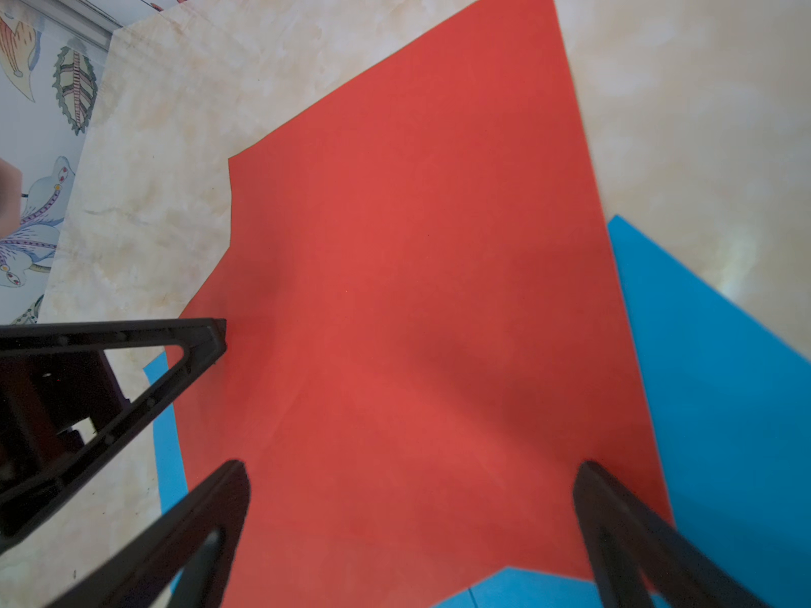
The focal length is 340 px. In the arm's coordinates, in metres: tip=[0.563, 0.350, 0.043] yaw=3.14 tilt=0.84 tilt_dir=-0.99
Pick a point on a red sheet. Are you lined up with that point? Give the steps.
Red sheet: pixel (420, 383)
Spot straight below the gripper: (452, 468)
Gap right in the image ≈ -0.012 m
Gap up in the image ≈ 0.027 m
Image right, in the arm's axes = (cos(yaw), sin(yaw)) = (cos(3.14), sin(3.14)) = (-1.000, 0.002)
Image up, in the arm's axes = (-sin(yaw), cos(yaw)) = (-0.002, -1.000)
Move = gap right · image right + gap up · image up = -0.012 · (-1.000, 0.002) + 0.027 · (-0.002, -1.000) = (0.012, -0.027) m
New position = tip + move = (0.563, 0.350) + (0.012, -0.027) = (0.575, 0.323) m
Distance to move = √(0.012² + (-0.027)²) = 0.030 m
Lined up (within 0.02 m)? 0.030 ≥ 0.02, so no
